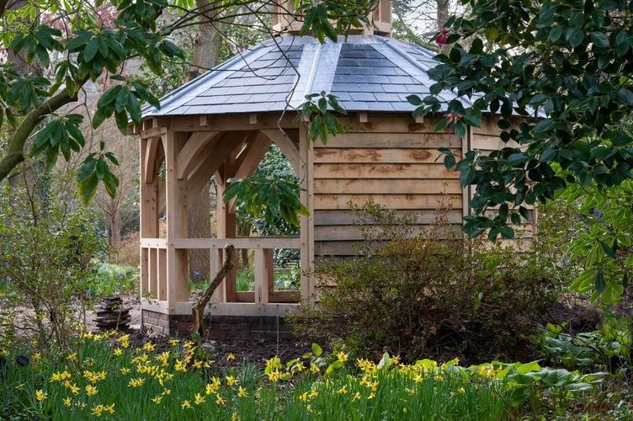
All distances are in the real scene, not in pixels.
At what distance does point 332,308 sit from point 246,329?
16.6 ft

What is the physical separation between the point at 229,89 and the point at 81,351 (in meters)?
9.10

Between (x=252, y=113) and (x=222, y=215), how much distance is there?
588 centimetres

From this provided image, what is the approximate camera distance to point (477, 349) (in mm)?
12500

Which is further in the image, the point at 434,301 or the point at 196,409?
the point at 434,301

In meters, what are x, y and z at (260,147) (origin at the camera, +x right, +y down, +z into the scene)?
(-0.82, -0.92, 21.97)

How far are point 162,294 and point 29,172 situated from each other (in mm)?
3263

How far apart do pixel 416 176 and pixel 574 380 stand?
8.88m

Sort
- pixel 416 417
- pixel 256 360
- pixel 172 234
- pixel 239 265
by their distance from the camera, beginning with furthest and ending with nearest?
pixel 239 265, pixel 172 234, pixel 256 360, pixel 416 417

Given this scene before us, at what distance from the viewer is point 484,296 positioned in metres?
12.3

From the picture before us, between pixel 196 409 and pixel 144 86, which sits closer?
pixel 144 86

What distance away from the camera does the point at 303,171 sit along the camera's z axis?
55.3ft

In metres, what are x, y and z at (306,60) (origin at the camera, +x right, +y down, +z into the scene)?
(-0.13, -1.96, 19.52)

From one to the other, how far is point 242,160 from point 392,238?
10595mm

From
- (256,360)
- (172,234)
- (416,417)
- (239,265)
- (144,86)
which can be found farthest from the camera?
(239,265)

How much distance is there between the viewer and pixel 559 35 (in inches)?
239

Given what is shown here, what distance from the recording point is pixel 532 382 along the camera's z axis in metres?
8.31

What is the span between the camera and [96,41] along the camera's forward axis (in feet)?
18.3

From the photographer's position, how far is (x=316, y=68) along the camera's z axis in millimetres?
18781

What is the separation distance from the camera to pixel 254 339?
17.5 metres

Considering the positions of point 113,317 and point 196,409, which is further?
point 113,317

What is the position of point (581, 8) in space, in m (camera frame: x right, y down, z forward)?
(1.10, -0.84, 6.19)

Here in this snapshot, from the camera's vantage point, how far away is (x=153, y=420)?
727 centimetres
